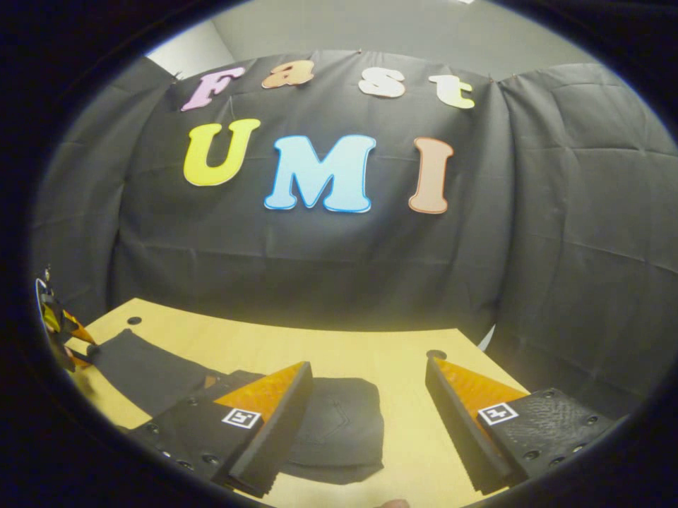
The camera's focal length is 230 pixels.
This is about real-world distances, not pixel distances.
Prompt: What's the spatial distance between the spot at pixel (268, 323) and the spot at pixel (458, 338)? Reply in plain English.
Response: About 664 millimetres, straight-line.

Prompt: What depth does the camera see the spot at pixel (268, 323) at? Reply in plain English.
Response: The depth is 810 millimetres.

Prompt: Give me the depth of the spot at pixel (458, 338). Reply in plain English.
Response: 596 millimetres, roughly.

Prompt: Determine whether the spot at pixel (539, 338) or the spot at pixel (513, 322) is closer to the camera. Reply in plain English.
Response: The nearer one is the spot at pixel (539, 338).

